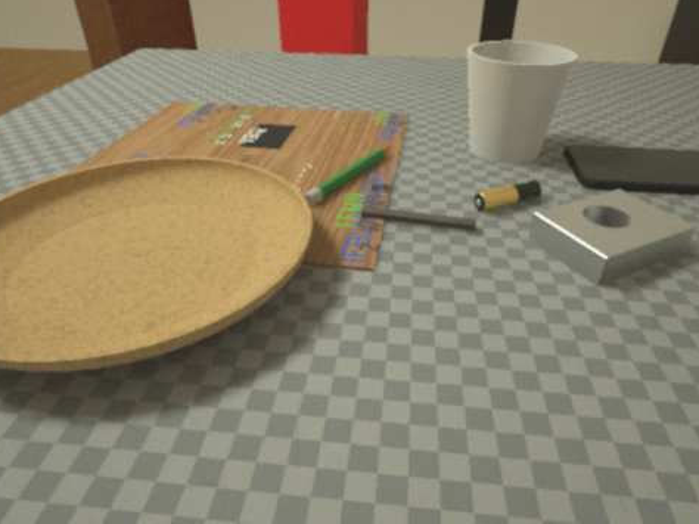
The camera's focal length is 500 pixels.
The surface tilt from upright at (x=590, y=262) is 0°.
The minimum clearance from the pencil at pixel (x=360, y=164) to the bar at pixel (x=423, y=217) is 32mm.
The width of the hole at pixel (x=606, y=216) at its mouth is 28mm.
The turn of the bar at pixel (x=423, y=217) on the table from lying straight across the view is 14°.
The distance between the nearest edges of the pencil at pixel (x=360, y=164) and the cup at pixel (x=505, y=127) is 72mm.
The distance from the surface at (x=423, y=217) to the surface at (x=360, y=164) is 87mm.
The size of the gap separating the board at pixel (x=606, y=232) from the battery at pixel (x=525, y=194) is 35mm.
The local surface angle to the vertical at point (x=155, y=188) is 67°.
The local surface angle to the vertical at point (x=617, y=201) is 88°.
